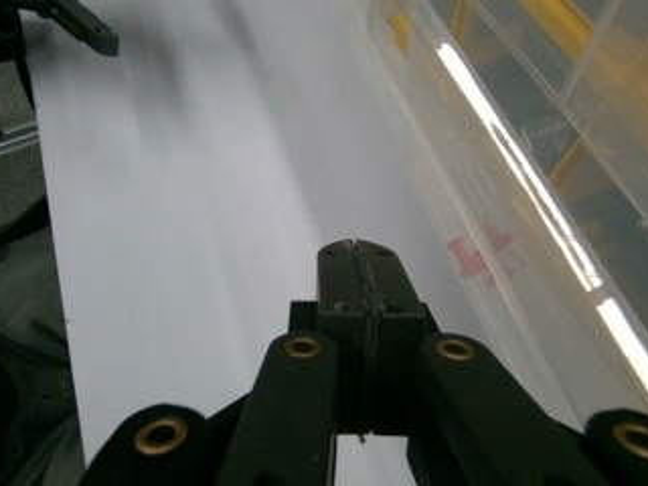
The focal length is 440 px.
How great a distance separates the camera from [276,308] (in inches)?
10.80

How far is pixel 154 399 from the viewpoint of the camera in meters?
0.255

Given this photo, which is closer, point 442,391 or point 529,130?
point 442,391

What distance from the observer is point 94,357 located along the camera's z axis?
0.884 feet

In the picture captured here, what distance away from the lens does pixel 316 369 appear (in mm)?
67

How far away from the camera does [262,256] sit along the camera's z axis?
29.1 centimetres

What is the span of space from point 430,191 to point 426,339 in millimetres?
238

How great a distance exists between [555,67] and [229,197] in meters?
0.211

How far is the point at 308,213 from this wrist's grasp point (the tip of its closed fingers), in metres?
0.192

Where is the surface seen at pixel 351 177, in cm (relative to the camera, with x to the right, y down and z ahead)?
(1.9, -4.7, 31.3)

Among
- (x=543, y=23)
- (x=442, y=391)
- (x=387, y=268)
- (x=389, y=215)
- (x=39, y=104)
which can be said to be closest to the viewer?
(x=442, y=391)

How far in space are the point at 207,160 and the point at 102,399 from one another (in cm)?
17.7

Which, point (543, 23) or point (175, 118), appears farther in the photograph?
point (175, 118)

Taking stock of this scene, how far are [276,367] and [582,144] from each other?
0.686 feet

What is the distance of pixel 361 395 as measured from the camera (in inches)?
3.22

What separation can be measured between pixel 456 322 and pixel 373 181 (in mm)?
111

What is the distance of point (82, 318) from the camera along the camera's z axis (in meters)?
0.281

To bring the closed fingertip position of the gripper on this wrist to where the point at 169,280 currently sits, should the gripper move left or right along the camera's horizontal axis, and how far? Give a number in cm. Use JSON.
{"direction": "left", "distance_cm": 10.8}

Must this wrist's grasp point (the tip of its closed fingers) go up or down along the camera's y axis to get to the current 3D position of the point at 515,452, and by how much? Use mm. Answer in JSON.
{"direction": "down", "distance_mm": 18}

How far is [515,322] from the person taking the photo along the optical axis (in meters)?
0.260

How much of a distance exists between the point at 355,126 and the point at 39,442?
0.362 metres

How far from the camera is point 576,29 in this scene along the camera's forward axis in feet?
0.650

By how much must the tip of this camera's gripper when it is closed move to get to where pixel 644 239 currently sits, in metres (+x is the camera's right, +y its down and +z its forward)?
(0.143, -0.008, 0.095)

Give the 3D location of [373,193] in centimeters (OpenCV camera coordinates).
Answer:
(3.4, -3.4, 30.6)

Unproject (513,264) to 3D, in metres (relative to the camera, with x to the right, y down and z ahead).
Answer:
(0.116, 0.013, 0.274)

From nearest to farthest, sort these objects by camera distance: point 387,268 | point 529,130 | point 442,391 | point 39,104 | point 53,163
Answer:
point 442,391, point 387,268, point 529,130, point 53,163, point 39,104

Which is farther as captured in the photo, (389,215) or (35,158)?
(35,158)
